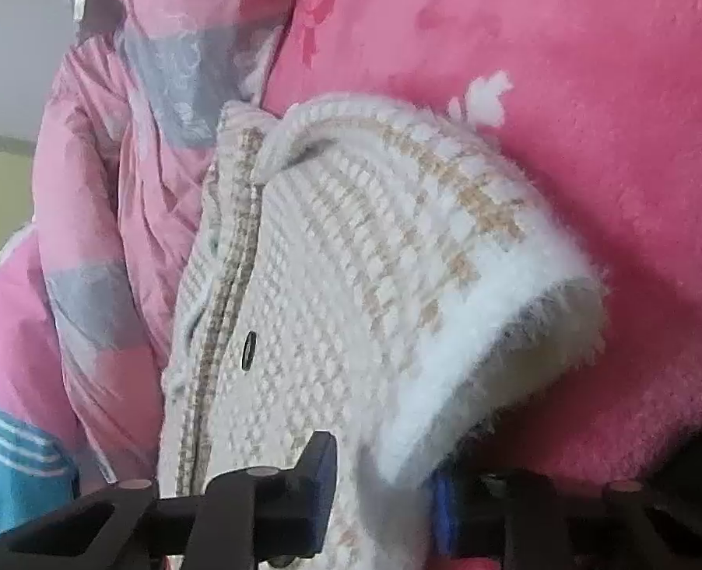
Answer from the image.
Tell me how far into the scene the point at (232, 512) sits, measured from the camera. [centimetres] I'd say 8.2 cm.
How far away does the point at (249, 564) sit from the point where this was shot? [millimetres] Maybe 67 mm.
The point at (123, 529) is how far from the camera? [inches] 2.9 in or so.
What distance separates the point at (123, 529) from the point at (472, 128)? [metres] Best guess: 0.144 m.
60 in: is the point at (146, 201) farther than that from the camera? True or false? false
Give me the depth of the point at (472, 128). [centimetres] Approximately 16.9 cm.
